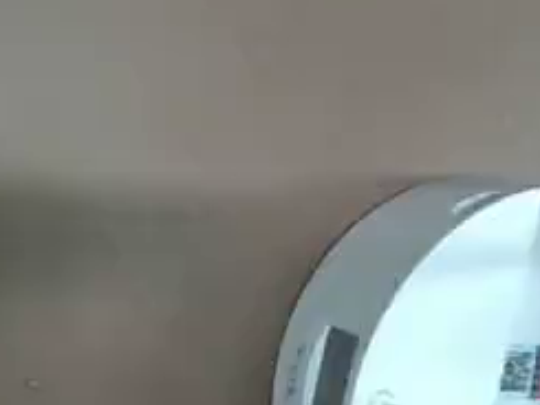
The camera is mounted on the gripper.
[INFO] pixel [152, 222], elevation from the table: 0.0 centimeters
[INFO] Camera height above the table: 18.9 centimeters
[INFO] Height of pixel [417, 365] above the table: 3.6 centimeters
